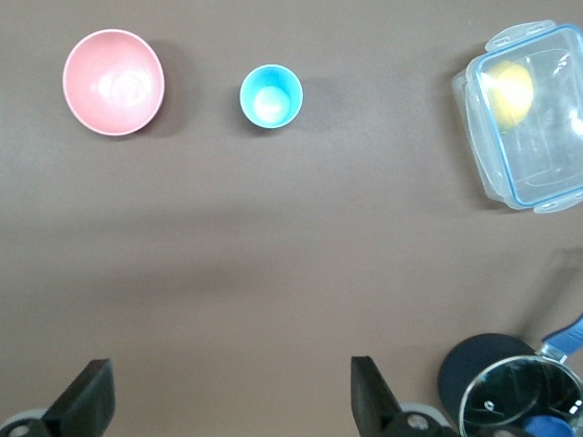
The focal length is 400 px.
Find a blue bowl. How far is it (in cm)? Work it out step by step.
Position in the image: (271, 92)
Endpoints: (249, 118), (293, 73)
Span in pixels = √((293 − 249)² + (118 − 73)²) = 63 px
Actual span ≈ 8.3 cm
Depth = focal length × actual span / span in pixels = 400 × 8.3 / 63 = 52.7 cm
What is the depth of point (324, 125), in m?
0.574
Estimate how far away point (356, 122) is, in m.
0.571
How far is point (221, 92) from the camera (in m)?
0.571
